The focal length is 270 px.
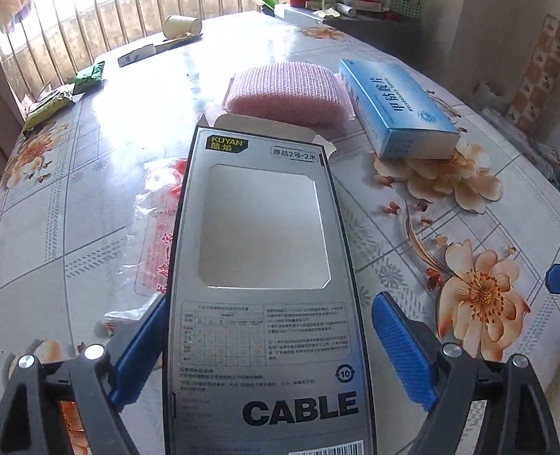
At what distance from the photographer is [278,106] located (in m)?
0.20

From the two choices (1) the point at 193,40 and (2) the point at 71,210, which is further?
(1) the point at 193,40

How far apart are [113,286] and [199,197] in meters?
0.08

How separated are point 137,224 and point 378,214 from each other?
0.16 metres

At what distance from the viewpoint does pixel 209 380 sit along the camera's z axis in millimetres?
80

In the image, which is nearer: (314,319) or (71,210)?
(314,319)

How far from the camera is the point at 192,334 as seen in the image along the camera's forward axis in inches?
3.48

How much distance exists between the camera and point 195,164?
0.13 metres

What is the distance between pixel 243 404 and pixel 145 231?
4.95 inches

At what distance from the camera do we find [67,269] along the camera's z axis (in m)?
0.14

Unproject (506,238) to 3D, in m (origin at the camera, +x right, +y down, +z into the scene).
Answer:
(0.175, 0.009, 0.154)

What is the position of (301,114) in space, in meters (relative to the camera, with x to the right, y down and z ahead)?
(0.017, -0.089, 0.200)

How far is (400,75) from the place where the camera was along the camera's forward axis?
21.9cm

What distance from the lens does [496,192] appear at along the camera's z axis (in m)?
0.18

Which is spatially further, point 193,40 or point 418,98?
point 193,40

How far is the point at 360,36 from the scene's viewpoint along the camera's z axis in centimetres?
78.5

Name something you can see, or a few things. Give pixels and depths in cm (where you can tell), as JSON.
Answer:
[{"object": "table", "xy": [528, 218]}, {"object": "blue box", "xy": [396, 107], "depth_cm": 18.5}, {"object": "pink cloth", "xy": [285, 91], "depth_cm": 19.2}, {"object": "cable box", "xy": [268, 310]}]

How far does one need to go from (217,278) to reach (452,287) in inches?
5.29
